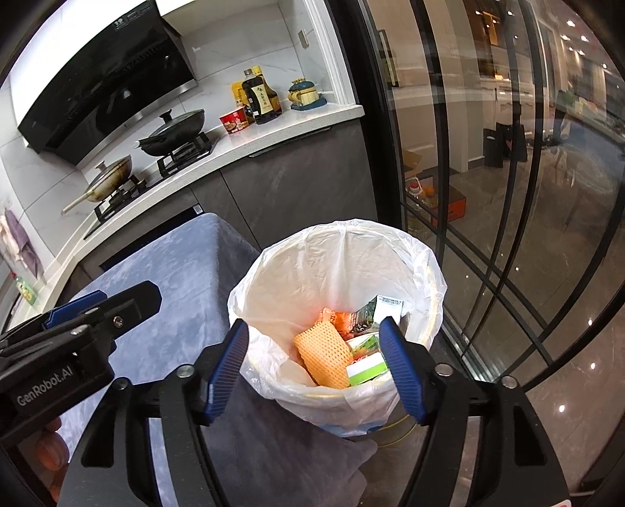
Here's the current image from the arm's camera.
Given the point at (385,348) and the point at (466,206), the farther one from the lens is the point at (466,206).
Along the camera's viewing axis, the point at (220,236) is 18 inches out.
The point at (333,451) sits 12 inches from the camera.
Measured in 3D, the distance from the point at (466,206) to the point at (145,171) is 59 inches.
